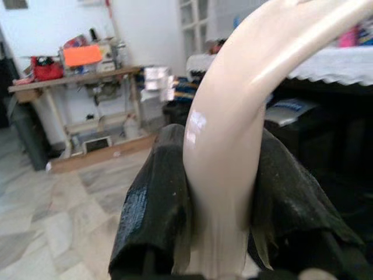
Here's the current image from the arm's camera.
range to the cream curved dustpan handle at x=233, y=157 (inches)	2.3
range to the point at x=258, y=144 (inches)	2.4
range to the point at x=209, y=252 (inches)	2.9
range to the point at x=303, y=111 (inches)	39.6
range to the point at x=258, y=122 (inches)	2.3
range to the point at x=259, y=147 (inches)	2.5
